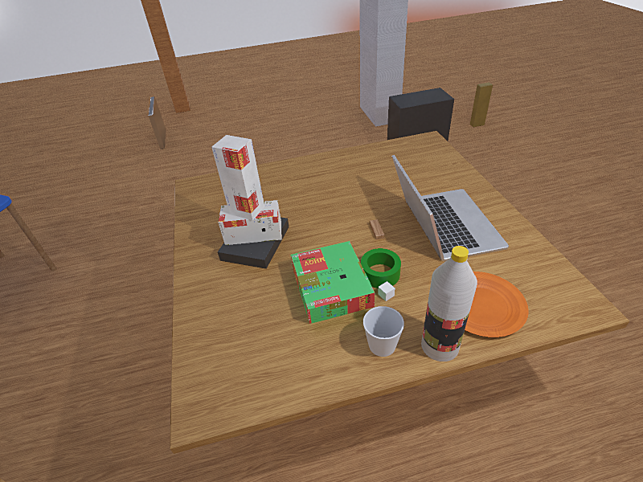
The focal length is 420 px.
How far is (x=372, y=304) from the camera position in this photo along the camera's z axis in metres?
1.088

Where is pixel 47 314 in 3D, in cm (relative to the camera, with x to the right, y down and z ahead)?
(-130.5, 35.1, 198.9)

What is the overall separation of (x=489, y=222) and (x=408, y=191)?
0.276 m

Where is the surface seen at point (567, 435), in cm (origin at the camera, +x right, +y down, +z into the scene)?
(84.2, 66.7, 142.6)

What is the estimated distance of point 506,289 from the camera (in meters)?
1.096

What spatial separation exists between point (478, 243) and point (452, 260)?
0.485m

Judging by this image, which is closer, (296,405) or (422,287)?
(296,405)

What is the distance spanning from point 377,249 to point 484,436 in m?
0.807

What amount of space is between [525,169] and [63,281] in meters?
2.741

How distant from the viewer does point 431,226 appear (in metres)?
1.131

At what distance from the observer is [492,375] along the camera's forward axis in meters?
1.608

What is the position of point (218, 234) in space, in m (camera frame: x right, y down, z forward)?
(-0.337, -0.020, 1.360)

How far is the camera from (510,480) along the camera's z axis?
1.336m

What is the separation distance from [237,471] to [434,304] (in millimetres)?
995

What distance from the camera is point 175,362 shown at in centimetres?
101.1

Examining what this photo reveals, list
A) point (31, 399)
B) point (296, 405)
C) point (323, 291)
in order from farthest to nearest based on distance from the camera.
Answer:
1. point (31, 399)
2. point (323, 291)
3. point (296, 405)

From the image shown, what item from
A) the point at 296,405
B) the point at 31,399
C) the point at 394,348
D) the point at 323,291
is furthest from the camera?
the point at 31,399

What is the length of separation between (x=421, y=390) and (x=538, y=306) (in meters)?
0.677

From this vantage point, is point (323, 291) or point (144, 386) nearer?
point (323, 291)

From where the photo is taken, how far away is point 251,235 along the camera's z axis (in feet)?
4.083

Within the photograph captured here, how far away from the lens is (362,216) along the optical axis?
4.536 ft

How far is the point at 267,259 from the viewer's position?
1.223m

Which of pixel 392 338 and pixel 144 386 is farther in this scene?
pixel 144 386
